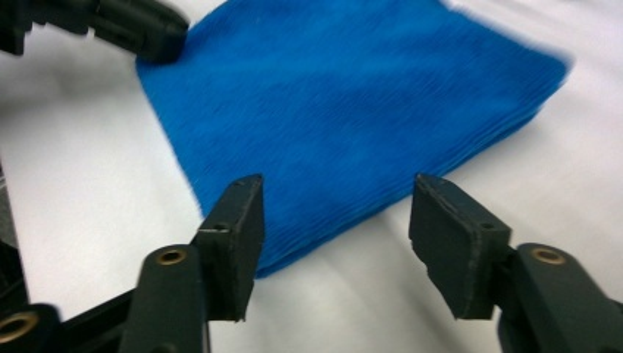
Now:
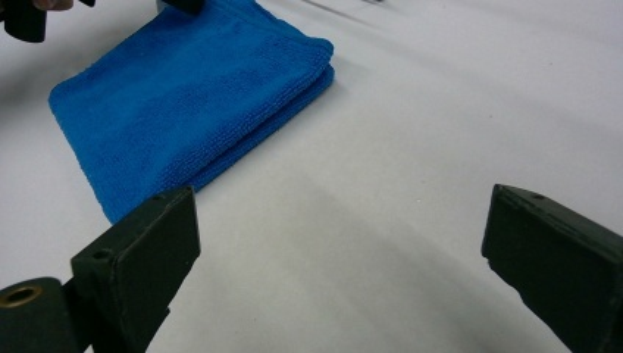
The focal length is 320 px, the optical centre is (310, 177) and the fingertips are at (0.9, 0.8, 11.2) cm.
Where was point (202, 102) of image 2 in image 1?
[348, 105]
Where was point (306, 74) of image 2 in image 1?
[514, 110]
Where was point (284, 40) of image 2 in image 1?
[479, 33]
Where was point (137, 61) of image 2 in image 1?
[253, 28]
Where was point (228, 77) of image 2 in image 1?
[389, 75]
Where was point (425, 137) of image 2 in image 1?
out of view
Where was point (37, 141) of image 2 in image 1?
[114, 121]
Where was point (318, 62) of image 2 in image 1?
[535, 93]
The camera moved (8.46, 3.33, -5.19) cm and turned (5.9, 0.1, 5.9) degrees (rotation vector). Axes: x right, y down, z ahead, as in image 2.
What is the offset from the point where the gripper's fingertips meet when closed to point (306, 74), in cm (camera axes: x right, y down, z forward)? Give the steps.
Match in image 1: (514, 110)
Lens distortion: small
Without the rotation = (514, 110) rotated by (-5.9, -0.1, -5.9) degrees = (503, 124)
Disparity in x = 503 - 306 = 197 px
Pixels from centre = 503 - 310 = 193 px
Depth = (focal length · move right - pixels from centre · move ahead) / disparity = (320 · 8.46 - 193 · (-5.19)) / 197 = (2707.2 - (-1001.67)) / 197 = 3708.87 / 197 = 18.8 cm
Right of the camera = (x - centre x) · depth / focal length = (306 - 310) · 18.8 / 320 = -0.2 cm
Down from the camera = (y - centre y) · depth / focal length = (74 - 177) · 18.8 / 320 = -6.1 cm
Offset = (right, down, depth) - fingertips = (-0.2, -6.1, 18.8) - (0.9, 0.8, 11.2) = (-1.1, -6.9, 7.6) cm
Between the fingers? no
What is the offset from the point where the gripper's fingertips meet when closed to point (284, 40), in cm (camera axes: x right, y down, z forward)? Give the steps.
Match in image 1: (479, 33)
Lens distortion: small
Without the rotation = (479, 33) rotated by (-5.9, -0.1, -5.9) degrees = (458, 55)
Disparity in x = 458 - 284 = 174 px
Pixels from centre = 458 - 310 = 148 px
Depth = (focal length · move right - pixels from centre · move ahead) / disparity = (320 · 8.46 - 148 · (-5.19)) / 174 = (2707.2 - (-768.12)) / 174 = 3475.32 / 174 = 20.0 cm
Right of the camera = (x - centre x) · depth / focal length = (284 - 310) · 20.0 / 320 = -1.6 cm
Down from the camera = (y - centre y) · depth / focal length = (40 - 177) · 20.0 / 320 = -8.6 cm
Offset = (right, down, depth) - fingertips = (-1.6, -8.6, 20.0) - (0.9, 0.8, 11.2) = (-2.5, -9.4, 8.8) cm
Between the fingers? no
